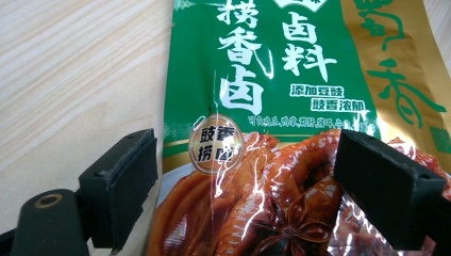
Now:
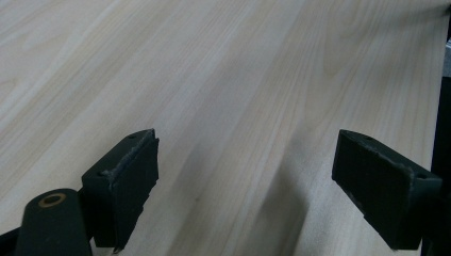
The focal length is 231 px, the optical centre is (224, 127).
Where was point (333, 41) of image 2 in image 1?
out of view
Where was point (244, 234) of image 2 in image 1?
out of view
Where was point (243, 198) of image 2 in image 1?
out of view
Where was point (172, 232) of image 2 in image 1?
out of view
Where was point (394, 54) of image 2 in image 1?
out of view
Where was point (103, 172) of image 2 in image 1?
on the gripper
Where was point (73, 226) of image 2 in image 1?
on the gripper
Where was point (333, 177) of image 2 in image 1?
on the gripper
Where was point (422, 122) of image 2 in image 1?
out of view
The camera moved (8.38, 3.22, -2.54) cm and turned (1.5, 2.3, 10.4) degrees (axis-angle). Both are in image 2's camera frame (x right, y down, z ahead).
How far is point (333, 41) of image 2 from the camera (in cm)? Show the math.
Same point in image 1: out of view, so can't triangulate
Estimated depth ≈ 16.1 cm
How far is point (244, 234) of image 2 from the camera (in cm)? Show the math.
Same point in image 1: out of view, so can't triangulate
Estimated depth ≈ 10.8 cm
